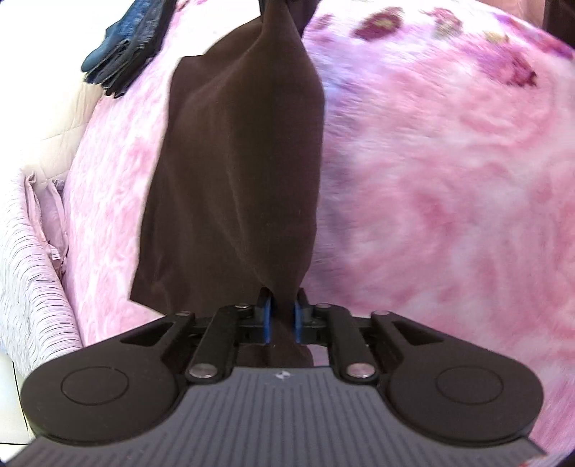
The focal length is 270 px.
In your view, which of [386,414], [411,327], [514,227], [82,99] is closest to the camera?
[386,414]

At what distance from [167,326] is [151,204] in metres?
0.24

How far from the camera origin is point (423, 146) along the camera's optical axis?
0.16 metres

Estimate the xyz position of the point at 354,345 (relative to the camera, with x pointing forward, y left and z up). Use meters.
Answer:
(0.073, -0.020, -0.032)

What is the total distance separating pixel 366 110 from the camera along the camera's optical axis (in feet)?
0.60

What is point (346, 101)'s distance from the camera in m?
0.19

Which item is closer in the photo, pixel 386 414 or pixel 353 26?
pixel 386 414

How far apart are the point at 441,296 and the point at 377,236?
5.8 centimetres

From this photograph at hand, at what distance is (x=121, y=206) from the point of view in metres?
0.41

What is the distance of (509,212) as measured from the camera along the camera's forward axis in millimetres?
122

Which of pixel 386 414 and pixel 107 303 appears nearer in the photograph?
pixel 386 414

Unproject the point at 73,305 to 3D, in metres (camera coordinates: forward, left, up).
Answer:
(0.530, 0.562, -0.183)

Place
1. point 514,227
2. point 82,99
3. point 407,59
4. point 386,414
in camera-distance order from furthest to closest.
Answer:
point 82,99
point 407,59
point 514,227
point 386,414

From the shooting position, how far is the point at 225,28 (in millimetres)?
322

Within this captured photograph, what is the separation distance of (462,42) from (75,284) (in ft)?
2.76

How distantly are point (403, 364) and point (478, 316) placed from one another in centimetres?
10.7

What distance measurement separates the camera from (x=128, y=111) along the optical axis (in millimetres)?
490

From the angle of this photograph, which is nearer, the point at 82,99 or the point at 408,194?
the point at 408,194

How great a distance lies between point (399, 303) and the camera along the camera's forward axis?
0.511 feet

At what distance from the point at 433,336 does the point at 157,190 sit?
0.976ft

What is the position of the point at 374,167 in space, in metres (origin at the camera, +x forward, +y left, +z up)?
(0.177, -0.062, 0.048)

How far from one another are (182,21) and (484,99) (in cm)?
62.2

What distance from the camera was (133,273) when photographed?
13.46 inches
